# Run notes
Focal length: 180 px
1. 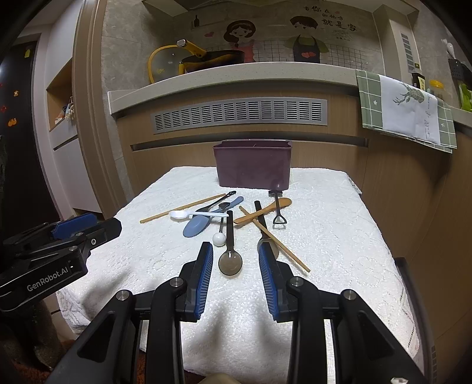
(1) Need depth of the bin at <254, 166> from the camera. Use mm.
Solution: 419
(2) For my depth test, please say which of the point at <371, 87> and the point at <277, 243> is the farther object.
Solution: point at <371, 87>
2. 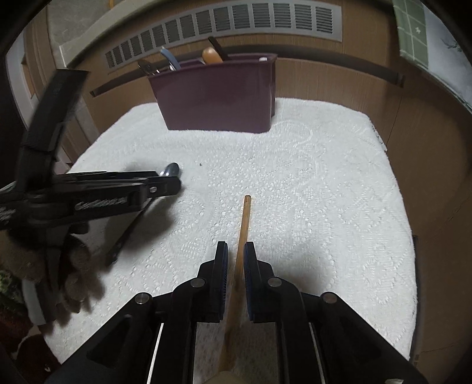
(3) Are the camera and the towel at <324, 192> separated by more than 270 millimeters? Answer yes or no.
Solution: No.
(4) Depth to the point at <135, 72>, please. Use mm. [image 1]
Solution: 619
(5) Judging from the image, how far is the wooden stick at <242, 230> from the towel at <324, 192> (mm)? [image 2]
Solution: 91
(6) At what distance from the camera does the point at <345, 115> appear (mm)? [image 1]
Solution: 428
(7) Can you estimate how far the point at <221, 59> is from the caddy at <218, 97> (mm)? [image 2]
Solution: 62
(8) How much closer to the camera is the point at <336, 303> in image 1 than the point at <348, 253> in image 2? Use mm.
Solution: 61
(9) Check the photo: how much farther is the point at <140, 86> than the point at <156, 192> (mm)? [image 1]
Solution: 212
